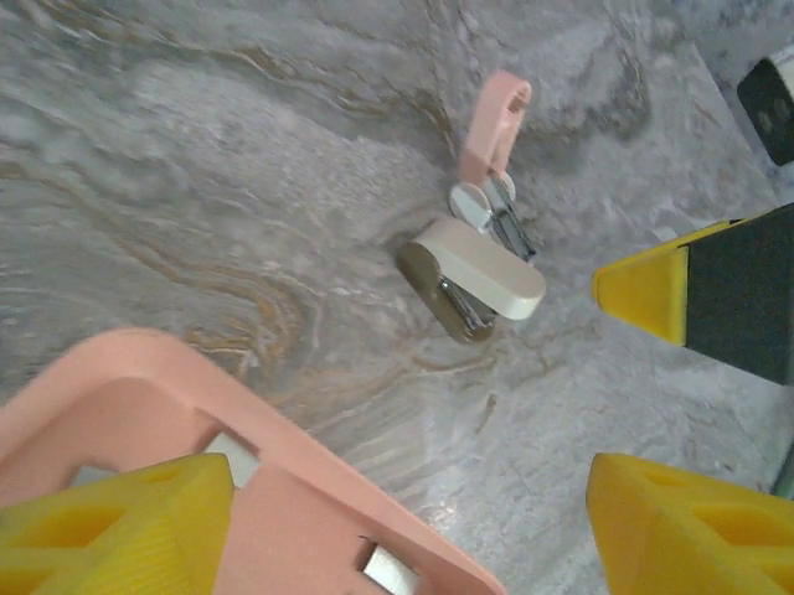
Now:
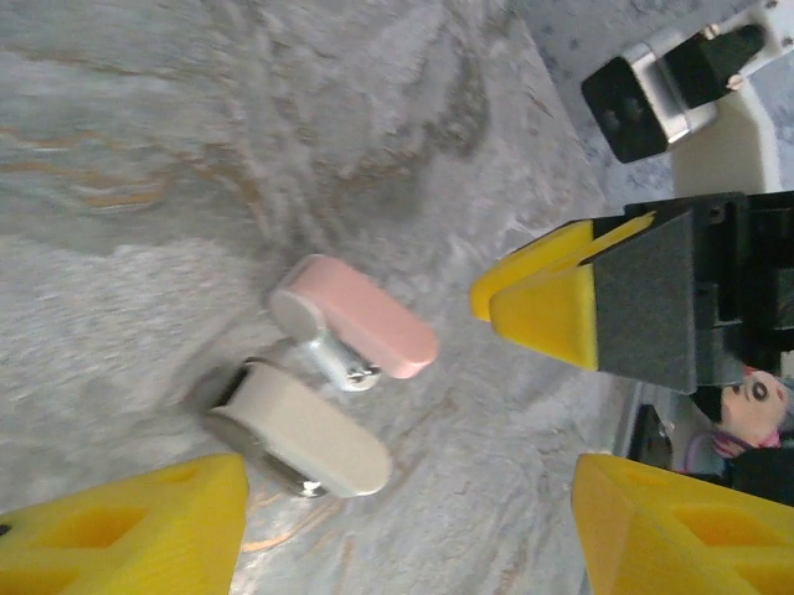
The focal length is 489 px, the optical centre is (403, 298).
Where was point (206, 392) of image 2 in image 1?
[399, 242]
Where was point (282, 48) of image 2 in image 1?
[475, 38]
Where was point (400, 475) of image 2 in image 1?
[541, 368]
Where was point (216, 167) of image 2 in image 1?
[423, 105]
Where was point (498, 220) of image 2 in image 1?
[653, 199]
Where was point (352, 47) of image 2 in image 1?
[529, 44]
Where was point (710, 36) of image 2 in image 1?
moved
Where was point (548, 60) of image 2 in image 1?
[721, 81]
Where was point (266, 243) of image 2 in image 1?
[451, 161]
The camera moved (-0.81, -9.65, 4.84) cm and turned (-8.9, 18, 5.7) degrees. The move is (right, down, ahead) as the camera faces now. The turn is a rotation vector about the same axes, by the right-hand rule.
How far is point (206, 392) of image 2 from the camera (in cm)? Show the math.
Match in image 1: (399, 242)
Lens distortion: small
Without the rotation = (399, 242) rotated by (8.9, -18, -5.7) degrees = (227, 166)
Disparity in y = 166 - 392 = -226 px
Pixels from centre = 166 - 298 = -132 px
Depth = (focal length * move down - pixels from centre * move ahead) / disparity = (489 * (-9.65) - (-132) * 4.84) / (-226) = (-4718.85 - (-638.88)) / (-226) = -4079.97 / (-226) = 18.1 cm
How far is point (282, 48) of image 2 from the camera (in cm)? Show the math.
Match in image 1: (475, 38)
Lens distortion: small
Without the rotation = (475, 38) rotated by (8.9, -18, -5.7) degrees = (286, -72)
Disparity in y = -72 - 48 = -120 px
Pixels from centre = -72 - 298 = -370 px
Depth = (focal length * move down - pixels from centre * move ahead) / disparity = (489 * (-9.65) - (-370) * 4.84) / (-120) = (-4718.85 - (-1790.8)) / (-120) = -2928.05 / (-120) = 24.4 cm
